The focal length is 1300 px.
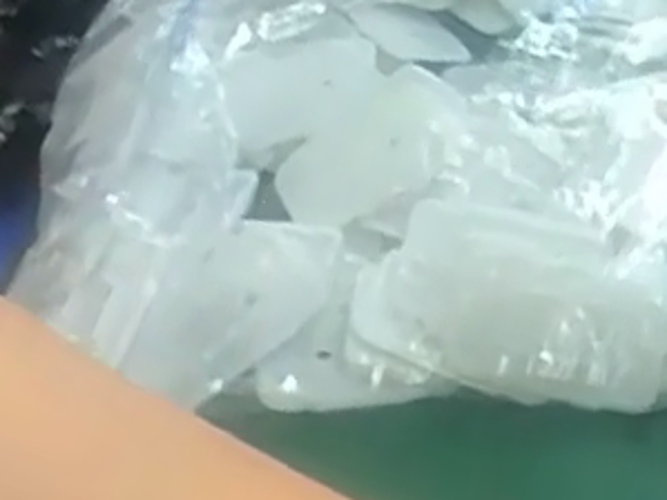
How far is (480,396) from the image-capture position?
41.4cm

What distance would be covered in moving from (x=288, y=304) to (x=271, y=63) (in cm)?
14.6

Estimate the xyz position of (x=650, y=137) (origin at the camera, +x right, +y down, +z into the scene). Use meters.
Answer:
(0.110, -0.039, 0.444)

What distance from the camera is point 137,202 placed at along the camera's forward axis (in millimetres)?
477

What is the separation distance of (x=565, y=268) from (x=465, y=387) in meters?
0.050

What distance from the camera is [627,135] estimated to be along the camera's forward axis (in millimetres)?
448

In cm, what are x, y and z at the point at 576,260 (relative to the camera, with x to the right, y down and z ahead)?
(7.8, 0.3, 41.0)

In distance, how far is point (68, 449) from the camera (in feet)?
0.706

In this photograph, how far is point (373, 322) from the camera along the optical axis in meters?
0.421

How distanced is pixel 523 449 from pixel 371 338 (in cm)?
6.1

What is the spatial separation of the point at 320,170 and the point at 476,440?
0.436 ft

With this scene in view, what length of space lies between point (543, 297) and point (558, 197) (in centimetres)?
3.7

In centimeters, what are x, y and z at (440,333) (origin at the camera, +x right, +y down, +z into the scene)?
(3.4, 2.7, 41.7)

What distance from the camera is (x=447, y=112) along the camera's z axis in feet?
1.562

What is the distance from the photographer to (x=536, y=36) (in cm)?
49.1

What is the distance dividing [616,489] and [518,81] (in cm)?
16.4

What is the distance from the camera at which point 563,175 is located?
43.3 centimetres

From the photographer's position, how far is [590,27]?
0.492m
